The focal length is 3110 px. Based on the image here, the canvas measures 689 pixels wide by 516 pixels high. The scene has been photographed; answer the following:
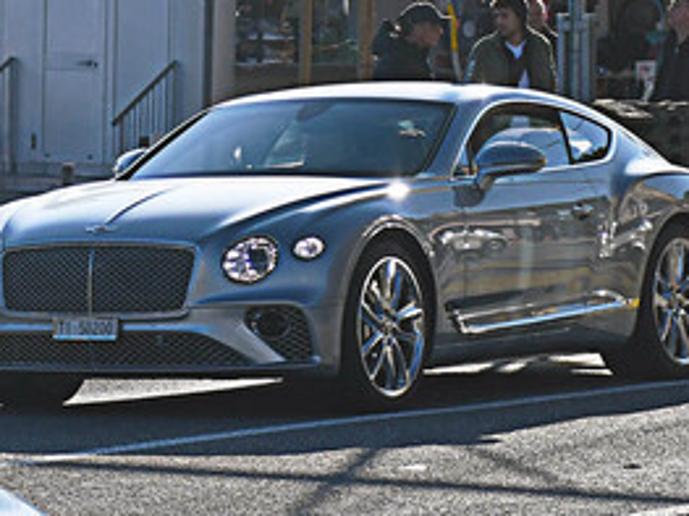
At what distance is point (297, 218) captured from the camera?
1297 cm

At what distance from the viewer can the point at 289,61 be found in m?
33.1

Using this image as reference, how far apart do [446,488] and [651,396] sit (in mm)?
3460

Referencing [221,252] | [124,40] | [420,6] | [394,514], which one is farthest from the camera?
[124,40]

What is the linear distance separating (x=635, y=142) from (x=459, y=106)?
1434 millimetres

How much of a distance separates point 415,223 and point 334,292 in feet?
2.42

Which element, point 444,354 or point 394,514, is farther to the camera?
point 444,354

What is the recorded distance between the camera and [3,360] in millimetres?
13180

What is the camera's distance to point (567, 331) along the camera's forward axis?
1443cm

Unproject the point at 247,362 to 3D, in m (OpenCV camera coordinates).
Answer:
(-0.40, 0.43, 12.80)

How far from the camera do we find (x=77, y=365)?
13.0m

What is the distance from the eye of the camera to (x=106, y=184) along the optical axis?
45.8ft

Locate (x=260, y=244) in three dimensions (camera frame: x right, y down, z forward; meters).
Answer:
(-0.35, -0.05, 12.84)

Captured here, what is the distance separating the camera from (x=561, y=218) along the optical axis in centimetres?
1447

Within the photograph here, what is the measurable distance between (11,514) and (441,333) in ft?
28.2

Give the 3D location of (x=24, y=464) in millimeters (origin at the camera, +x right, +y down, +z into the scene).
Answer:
(-1164, 754, 11301)

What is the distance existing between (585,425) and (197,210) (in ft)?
6.09

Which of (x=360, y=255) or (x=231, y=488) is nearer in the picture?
(x=231, y=488)

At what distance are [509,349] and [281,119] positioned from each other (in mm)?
1504

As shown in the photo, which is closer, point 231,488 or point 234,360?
point 231,488

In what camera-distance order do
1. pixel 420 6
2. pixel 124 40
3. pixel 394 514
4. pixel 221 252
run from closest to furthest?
pixel 394 514 → pixel 221 252 → pixel 420 6 → pixel 124 40

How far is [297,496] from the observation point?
10537 mm

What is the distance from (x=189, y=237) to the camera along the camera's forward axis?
1285 centimetres
